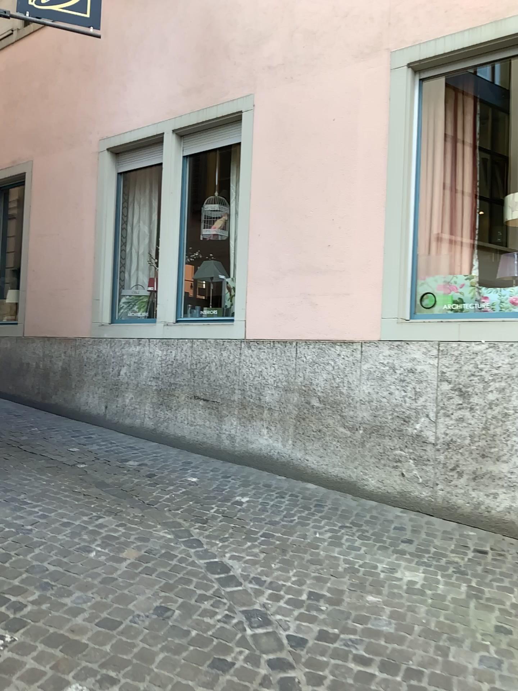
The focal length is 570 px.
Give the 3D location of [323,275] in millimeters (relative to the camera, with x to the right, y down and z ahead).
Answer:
(544, -582, 4906)

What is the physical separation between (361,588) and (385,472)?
1587mm

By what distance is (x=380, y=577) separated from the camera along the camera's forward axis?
3062mm

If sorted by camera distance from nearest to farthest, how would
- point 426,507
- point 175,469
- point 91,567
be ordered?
1. point 91,567
2. point 426,507
3. point 175,469

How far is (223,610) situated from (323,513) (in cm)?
159

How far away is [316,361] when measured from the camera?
4.85 meters

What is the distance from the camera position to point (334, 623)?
101 inches

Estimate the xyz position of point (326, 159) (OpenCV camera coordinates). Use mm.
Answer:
(565, -1568, 4891)

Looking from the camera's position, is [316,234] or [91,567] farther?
[316,234]

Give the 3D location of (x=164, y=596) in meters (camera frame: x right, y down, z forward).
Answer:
(-0.45, 1.18, 2.68)

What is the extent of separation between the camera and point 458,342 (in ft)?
13.8

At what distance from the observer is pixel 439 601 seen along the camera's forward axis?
2816mm

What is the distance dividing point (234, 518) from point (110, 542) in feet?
2.99

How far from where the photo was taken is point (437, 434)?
422cm

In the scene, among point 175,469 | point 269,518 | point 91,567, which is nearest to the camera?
point 91,567

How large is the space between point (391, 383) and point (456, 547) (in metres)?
1.33

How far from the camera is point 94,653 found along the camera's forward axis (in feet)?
7.26

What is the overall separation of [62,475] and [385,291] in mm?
2889

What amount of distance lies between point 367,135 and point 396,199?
24.6 inches

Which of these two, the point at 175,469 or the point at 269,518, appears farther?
the point at 175,469

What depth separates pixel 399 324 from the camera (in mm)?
4523

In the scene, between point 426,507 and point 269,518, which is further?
point 426,507

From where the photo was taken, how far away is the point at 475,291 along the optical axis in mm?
4457
